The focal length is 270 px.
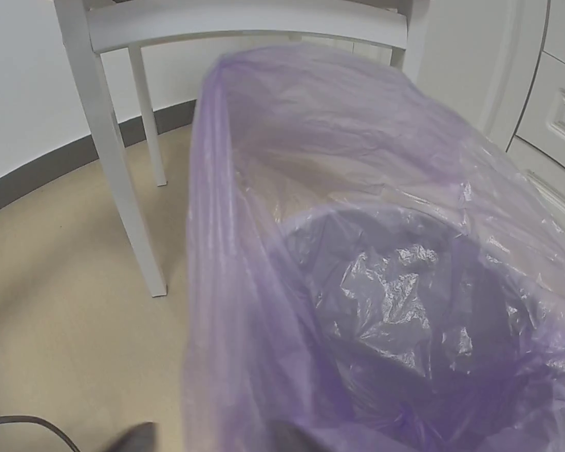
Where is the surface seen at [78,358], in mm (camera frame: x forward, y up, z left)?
(276, -185, 292)

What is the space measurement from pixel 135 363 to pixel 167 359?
0.158 feet

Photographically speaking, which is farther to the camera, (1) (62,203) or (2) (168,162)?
(2) (168,162)

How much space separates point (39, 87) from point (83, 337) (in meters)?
0.769

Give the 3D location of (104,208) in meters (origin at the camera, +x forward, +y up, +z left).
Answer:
(0.571, 0.063, 0.432)

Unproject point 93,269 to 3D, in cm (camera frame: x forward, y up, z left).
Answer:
(41.4, -7.0, 35.2)

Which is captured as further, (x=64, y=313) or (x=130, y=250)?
(x=130, y=250)

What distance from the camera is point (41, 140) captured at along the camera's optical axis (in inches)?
24.18

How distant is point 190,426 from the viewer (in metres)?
0.239

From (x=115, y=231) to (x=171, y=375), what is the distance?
361mm

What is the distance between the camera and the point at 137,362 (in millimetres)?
294

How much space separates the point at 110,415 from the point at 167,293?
211mm

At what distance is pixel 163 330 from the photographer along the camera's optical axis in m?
0.343

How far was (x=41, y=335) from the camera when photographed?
0.949 feet

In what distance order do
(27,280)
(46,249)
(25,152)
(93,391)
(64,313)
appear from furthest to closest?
(25,152), (46,249), (27,280), (64,313), (93,391)

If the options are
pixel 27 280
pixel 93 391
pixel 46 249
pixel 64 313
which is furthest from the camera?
pixel 46 249

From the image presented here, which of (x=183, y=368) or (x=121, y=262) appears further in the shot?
(x=121, y=262)

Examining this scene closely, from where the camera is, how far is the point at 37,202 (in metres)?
0.584

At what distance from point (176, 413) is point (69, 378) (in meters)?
0.174

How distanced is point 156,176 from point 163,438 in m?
0.601

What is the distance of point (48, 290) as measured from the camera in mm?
360

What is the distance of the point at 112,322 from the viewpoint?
0.337 metres

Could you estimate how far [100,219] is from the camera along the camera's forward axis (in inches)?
21.12
